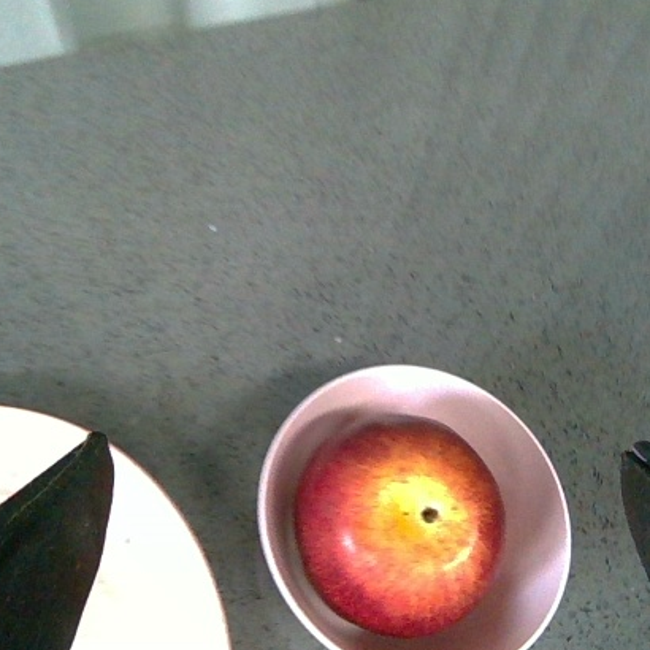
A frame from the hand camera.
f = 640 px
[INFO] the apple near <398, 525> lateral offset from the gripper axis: Right 2.3 centimeters
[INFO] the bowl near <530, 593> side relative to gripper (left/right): Right
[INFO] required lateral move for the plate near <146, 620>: Left
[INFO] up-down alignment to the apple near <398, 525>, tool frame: Down 9.2 centimeters
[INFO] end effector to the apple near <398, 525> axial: 7.1 centimeters
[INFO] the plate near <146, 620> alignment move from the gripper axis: Left 6.9 centimeters and down 14.8 centimeters
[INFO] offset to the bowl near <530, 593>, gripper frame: Right 7.3 centimeters, down 12.8 centimeters and forward 7.2 centimeters
